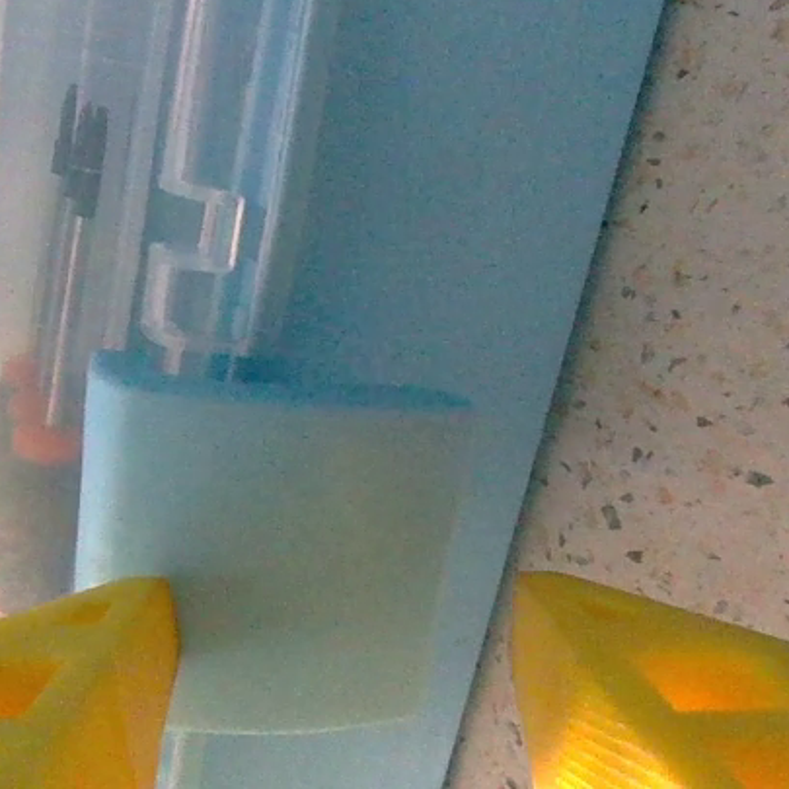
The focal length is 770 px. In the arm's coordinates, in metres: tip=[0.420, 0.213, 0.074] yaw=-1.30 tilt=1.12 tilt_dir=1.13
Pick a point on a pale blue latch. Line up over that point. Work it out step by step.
Pale blue latch: pixel (289, 536)
Where the gripper would land: (340, 612)
Gap right in the image ≈ -0.001 m
Gap up in the image ≈ 0.010 m
Image right, in the arm's axes = (cos(yaw), sin(yaw)) = (cos(-1.30), sin(-1.30)) = (0.267, -0.964)
Image up, in the arm's axes = (-sin(yaw), cos(yaw)) = (0.964, 0.267)
Move = gap right · image right + gap up · image up = -0.001 · (0.267, -0.964) + 0.010 · (0.964, 0.267) = (0.009, 0.004) m
New position = tip + move = (0.420, 0.213) + (0.009, 0.004) = (0.429, 0.217) m
Length of the move = √(0.009² + 0.004²) = 0.010 m
Lined up before the move (within 0.02 m)? 0.010 < 0.02, so yes
